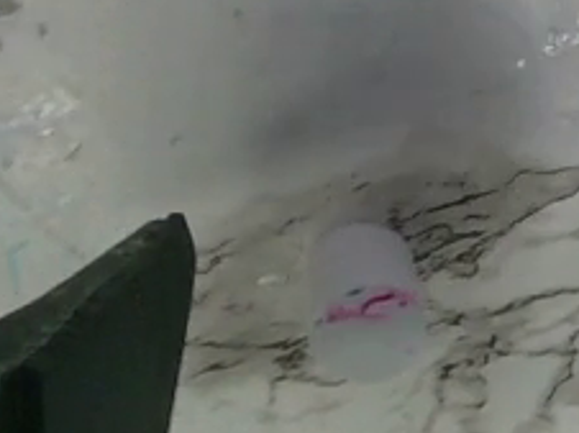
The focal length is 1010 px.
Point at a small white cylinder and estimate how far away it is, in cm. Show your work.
Location: (367, 334)
Edges: (368, 224), (368, 380)
Apparent span = 380 − 224 = 156 px
Physical span ≈ 2.7 cm
Distance = focal length × physical span ÷ apparent span = 1010 × 2.7 ÷ 156 = 17.5 cm
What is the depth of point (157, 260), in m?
0.13
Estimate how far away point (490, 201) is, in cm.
18.3
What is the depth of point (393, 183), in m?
0.18
